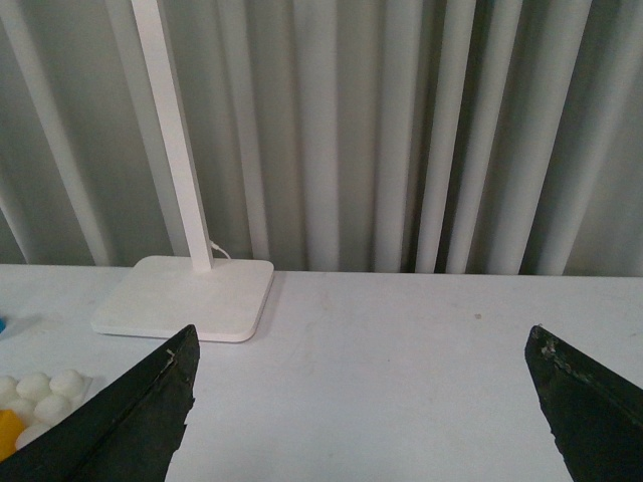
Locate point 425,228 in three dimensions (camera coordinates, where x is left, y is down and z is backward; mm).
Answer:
(-147, -25, -569)

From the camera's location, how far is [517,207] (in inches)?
21.17

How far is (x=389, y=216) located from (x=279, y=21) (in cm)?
28.8

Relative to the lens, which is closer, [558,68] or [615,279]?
[558,68]

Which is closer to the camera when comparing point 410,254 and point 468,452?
point 468,452

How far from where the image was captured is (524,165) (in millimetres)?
508

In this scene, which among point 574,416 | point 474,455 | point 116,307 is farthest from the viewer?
point 116,307

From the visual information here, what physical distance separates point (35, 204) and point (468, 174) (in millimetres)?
657

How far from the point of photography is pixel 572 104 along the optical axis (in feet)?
1.620

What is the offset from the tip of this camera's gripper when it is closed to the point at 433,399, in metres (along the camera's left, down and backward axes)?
(-0.104, 0.131, -0.298)

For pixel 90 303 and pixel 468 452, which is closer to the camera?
pixel 468 452

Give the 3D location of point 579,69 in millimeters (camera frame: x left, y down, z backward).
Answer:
(-307, -210, -472)

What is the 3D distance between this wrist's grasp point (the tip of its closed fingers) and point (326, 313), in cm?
42.0

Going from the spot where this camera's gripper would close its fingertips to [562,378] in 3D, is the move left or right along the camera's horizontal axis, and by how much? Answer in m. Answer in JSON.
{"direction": "right", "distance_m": 0.044}

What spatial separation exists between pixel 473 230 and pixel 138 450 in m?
0.572

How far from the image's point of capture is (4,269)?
2.022 feet

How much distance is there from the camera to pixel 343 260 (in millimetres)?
639

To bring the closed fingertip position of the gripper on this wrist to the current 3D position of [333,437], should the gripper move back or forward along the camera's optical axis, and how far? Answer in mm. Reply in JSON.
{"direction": "forward", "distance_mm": 263}

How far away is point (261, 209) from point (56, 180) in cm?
31.7

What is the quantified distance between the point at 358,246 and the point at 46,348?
1.412 ft

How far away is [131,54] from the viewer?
0.491 m

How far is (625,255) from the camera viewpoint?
591mm

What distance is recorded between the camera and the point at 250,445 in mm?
358

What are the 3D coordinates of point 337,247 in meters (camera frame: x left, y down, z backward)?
(-0.023, 0.002, -0.615)

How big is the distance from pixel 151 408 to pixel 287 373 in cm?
36.9

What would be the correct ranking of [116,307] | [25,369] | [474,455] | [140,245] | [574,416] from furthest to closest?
[140,245] → [116,307] → [25,369] → [474,455] → [574,416]

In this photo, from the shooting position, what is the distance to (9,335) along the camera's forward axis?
19.06 inches
